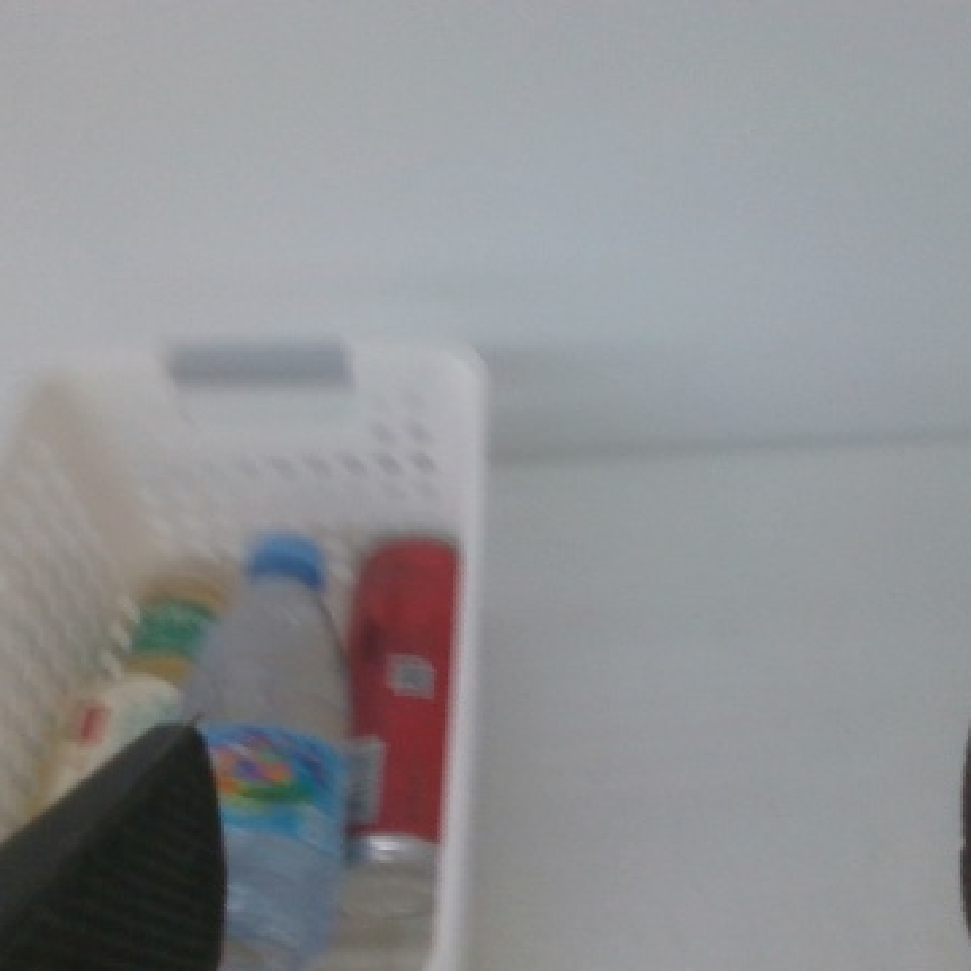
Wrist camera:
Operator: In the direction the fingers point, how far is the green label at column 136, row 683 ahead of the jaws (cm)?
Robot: around 34.6 cm
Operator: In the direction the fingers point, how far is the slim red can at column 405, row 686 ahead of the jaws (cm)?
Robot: around 31.7 cm
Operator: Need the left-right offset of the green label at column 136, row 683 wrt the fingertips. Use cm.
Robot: left: 17.7 cm
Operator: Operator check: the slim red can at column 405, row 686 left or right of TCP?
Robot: left
